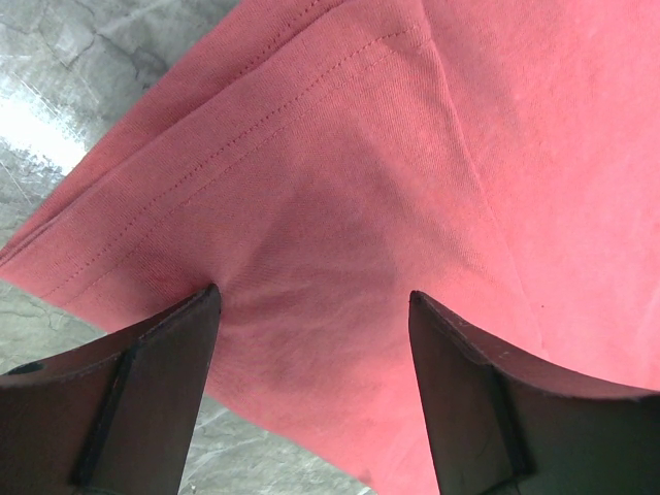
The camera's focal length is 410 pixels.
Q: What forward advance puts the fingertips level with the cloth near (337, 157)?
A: Looks like 3.4cm.
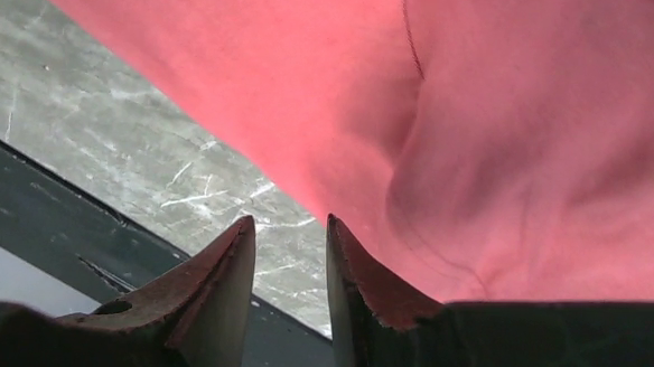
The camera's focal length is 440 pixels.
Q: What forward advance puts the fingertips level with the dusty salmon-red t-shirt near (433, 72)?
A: Looks like 5.3cm.
